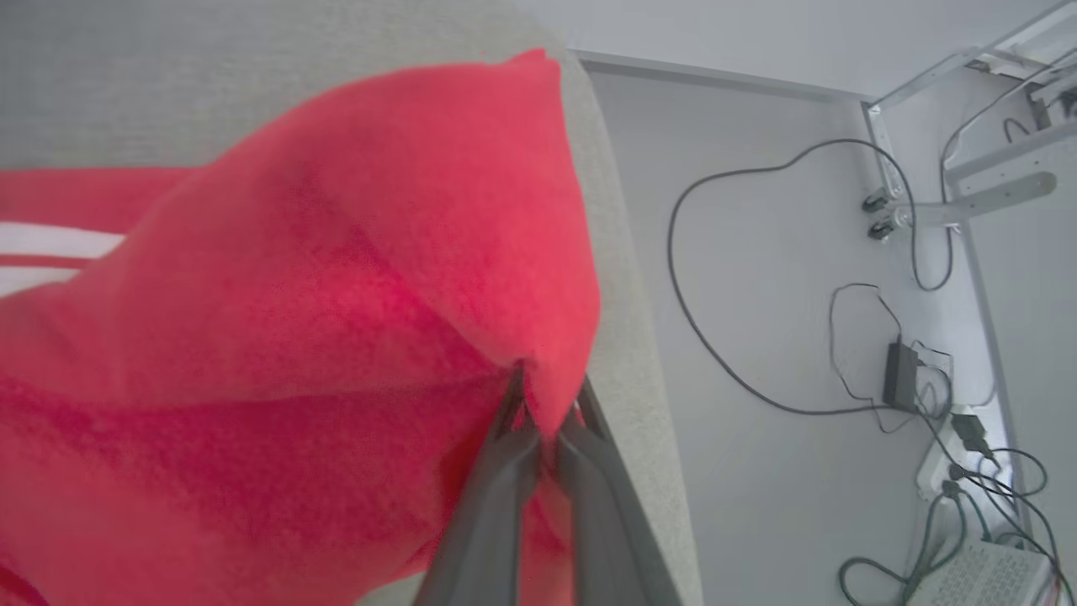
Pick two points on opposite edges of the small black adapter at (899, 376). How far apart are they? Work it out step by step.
True size ≈ 10.8 cm
Endpoints: (899, 408), (900, 343)
Size in the image = sqrt((900 - 899)^2 + (408 - 343)^2) = 65 px
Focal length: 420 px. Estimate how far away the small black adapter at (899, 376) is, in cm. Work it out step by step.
Depth = focal length * true size / size in the image = 420 * 10.8 / 65 = 69.8 cm
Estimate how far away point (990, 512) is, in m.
0.711
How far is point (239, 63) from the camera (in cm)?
21.1
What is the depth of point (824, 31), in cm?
54.2
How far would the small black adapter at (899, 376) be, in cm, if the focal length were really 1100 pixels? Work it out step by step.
Depth = focal length * true size / size in the image = 1100 * 10.8 / 65 = 182.8 cm
